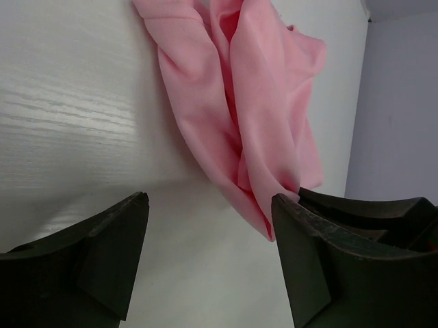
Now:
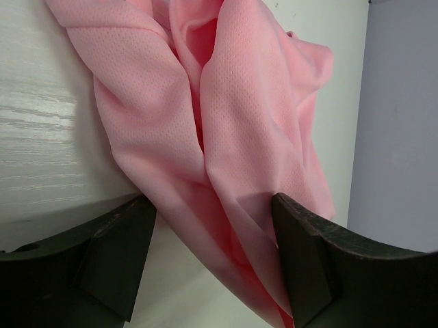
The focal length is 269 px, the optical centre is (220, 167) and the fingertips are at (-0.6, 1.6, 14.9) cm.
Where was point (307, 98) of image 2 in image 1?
[304, 82]
